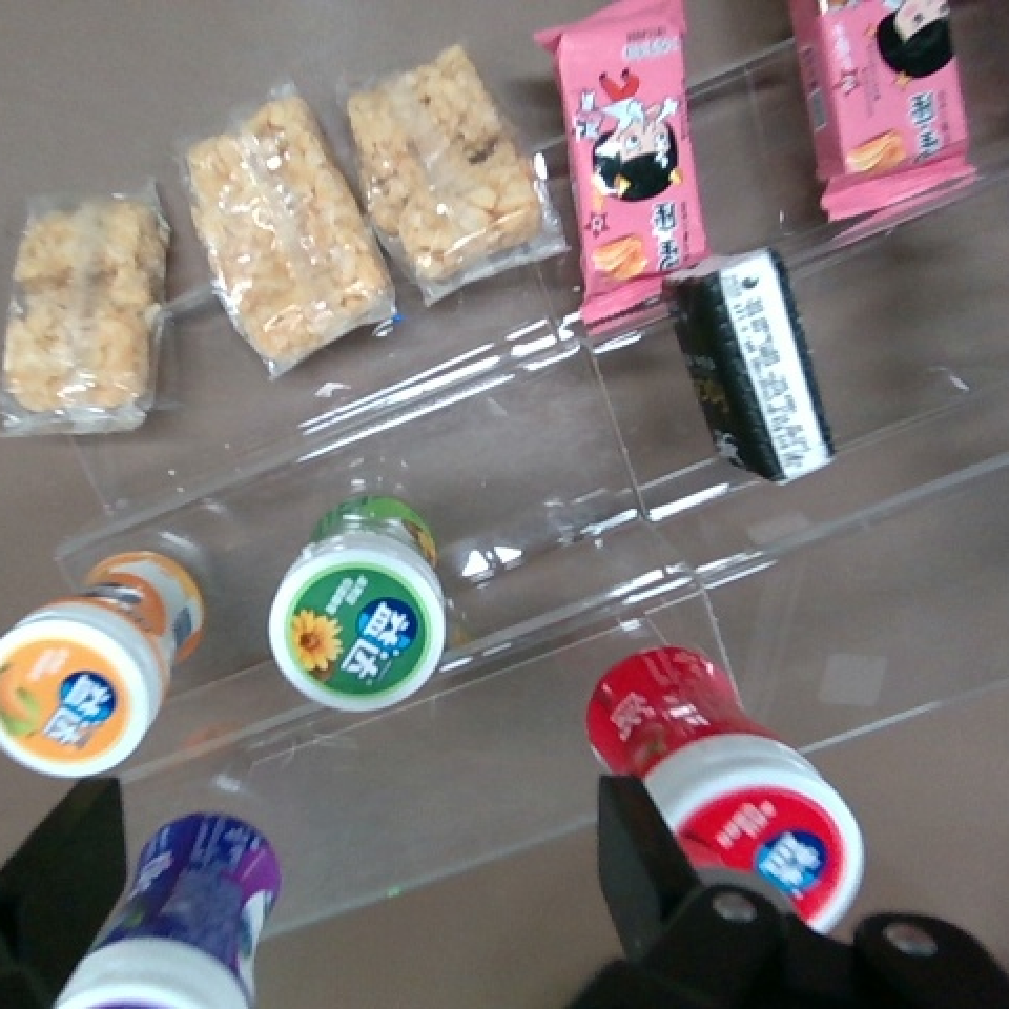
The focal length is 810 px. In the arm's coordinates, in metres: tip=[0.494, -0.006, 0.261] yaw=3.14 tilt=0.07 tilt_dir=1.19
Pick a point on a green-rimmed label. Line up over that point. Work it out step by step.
Green-rimmed label: at (356, 619)
Where the gripper would land: (397, 616)
Error right in the picture ≈ -0.013 m
Error up in the picture ≈ -0.001 m
Picture right, in the arm's axes = (cos(yaw), sin(yaw)) = (cos(3.14), sin(3.14)) = (-1.000, 0.002)
Picture up, in the arm's axes = (-sin(yaw), cos(yaw)) = (-0.002, -1.000)
Move = error right × picture right + error up × picture up = -0.013 × (-1.000, 0.002) + (-0.001) × (-0.002, -1.000) = (0.013, 0.001) m
Goal = tip + move = (0.494, -0.006) + (0.013, 0.001) = (0.507, -0.005) m
Distance to move = √(0.013² + 0.001²) = 0.013 m
Already lined up (within 0.02 m)? 0.013 < 0.02, so yes
